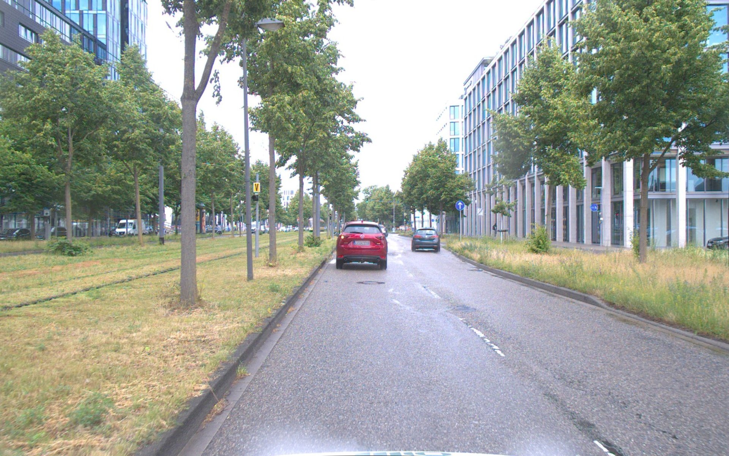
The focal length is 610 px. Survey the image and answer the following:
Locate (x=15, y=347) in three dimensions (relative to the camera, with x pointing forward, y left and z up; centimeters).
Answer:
(730, 423, -140)

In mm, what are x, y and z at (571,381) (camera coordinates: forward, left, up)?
(6237, -2049, -1521)

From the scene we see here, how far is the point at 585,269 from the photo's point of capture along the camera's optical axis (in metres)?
15.3

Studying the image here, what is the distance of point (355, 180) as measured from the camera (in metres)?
70.5

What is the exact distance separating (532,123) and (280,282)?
18.4 meters

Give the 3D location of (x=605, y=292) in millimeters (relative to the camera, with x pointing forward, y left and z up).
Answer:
(12516, -4790, -1330)

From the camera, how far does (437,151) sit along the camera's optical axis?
228ft

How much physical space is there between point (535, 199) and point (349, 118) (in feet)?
146

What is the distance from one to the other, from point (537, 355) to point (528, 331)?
5.95 feet

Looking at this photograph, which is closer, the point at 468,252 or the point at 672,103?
the point at 672,103

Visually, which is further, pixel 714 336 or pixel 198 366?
pixel 714 336

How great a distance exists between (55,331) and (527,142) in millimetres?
23977

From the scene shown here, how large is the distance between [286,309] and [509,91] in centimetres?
2314

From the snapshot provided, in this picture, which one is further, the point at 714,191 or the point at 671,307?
the point at 714,191

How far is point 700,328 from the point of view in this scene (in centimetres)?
898

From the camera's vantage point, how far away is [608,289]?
12770 mm

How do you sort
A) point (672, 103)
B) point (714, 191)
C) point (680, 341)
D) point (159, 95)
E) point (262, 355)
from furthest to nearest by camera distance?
point (714, 191), point (159, 95), point (672, 103), point (680, 341), point (262, 355)

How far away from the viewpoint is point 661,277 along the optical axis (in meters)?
14.7

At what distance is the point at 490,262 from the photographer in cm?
2329

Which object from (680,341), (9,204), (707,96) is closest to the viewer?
(680,341)

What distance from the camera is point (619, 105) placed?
703 inches

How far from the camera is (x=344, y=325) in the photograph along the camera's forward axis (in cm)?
951

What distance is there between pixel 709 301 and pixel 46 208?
51.9 m
